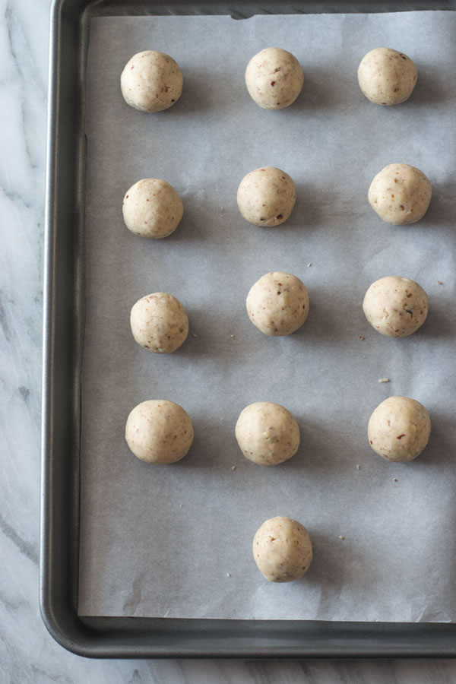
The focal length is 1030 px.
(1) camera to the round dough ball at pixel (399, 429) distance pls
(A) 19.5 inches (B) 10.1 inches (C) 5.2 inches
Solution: (A)
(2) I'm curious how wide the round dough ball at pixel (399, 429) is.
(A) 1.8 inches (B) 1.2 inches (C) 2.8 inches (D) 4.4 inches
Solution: (B)
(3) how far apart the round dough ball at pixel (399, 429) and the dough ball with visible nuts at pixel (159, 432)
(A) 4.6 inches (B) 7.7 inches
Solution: (A)
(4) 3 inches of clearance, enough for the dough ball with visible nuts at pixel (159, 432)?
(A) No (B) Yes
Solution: (B)
